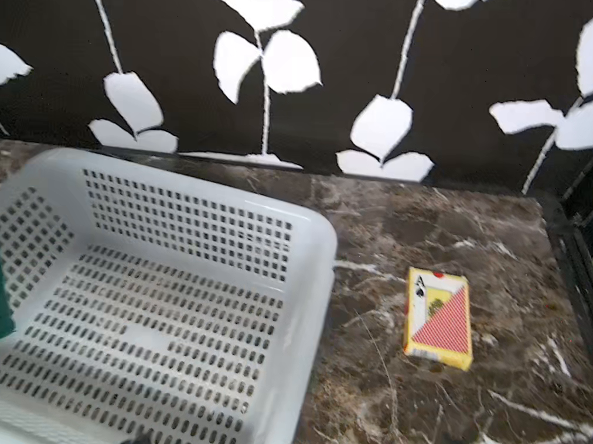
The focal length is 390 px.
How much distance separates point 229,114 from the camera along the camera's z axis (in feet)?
1.83

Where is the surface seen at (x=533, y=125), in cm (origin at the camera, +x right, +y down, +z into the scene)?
(30.3, -11.5, 51.5)

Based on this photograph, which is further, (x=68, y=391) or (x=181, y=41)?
(x=181, y=41)

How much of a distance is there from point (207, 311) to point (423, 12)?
0.39 m

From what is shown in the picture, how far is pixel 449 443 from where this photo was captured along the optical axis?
0.291ft

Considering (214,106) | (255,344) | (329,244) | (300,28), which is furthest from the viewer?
(214,106)

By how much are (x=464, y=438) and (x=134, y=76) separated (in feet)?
1.83

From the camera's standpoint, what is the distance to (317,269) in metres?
0.36

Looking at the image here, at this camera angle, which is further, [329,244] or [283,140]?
[283,140]

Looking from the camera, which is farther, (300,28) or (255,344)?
(300,28)

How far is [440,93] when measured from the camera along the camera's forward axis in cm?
49.9

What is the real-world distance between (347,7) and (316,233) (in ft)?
0.79

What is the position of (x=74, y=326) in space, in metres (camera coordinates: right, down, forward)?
(-0.240, 0.105, 0.416)

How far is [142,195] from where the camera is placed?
1.385 ft

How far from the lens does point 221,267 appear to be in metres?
0.46

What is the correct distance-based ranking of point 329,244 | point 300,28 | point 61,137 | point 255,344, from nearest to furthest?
point 329,244, point 255,344, point 300,28, point 61,137

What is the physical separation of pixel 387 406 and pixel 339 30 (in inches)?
15.18

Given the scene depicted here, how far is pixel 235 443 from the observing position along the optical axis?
1.168 feet

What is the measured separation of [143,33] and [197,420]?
427 mm

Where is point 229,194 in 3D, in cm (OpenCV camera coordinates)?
(-6.9, -2.6, 39.9)

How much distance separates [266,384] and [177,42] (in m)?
0.40

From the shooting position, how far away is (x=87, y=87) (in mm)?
557

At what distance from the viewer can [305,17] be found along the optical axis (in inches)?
17.95
